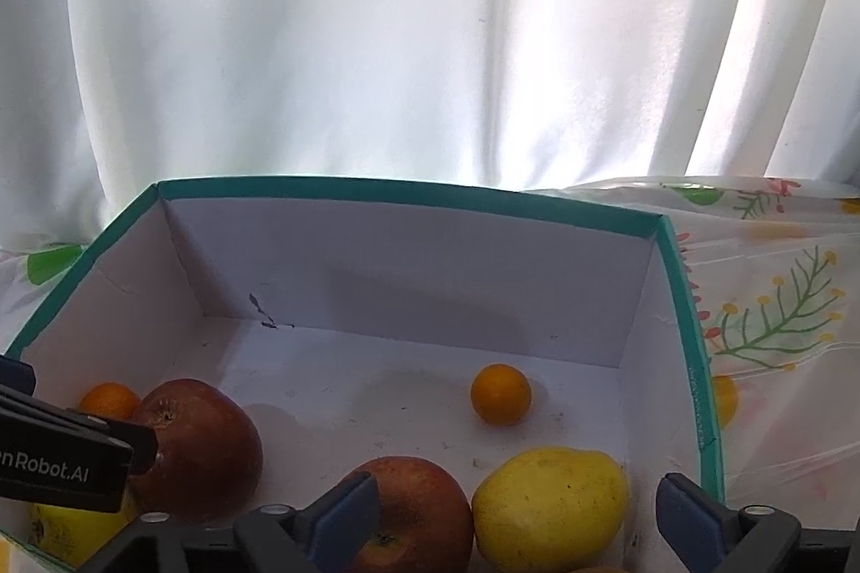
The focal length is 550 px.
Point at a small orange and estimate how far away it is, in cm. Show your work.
Pixel: (500, 394)
Edges: (500, 363), (500, 426)
Span in pixels = 426 - 363 = 63 px
True span ≈ 3.2 cm
Distance from the camera = focal length * true span / span in pixels = 550 * 3.2 / 63 = 27.9 cm
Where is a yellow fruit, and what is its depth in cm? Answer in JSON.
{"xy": [552, 511], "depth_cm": 20.2}
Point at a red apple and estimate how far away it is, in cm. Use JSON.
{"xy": [408, 533], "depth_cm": 19.5}
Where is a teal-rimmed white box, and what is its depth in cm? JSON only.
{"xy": [692, 326], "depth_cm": 19.7}
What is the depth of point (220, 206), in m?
0.268
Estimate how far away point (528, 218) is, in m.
0.259
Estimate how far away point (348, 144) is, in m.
0.392
